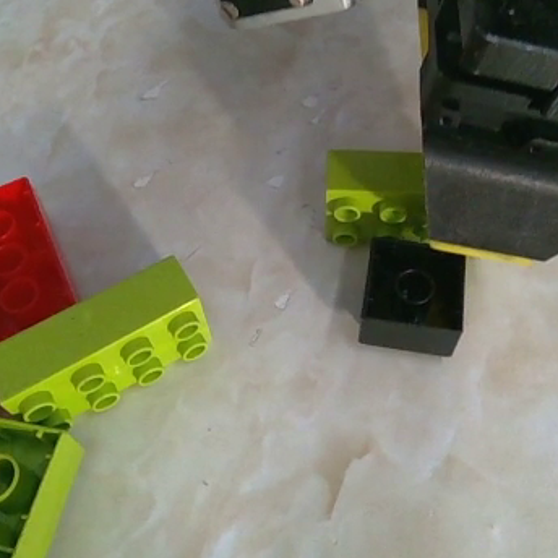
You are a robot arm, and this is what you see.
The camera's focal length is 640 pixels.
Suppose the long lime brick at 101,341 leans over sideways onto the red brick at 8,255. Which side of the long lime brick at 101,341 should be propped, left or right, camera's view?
Left
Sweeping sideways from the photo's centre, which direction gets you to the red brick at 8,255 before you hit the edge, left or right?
Left
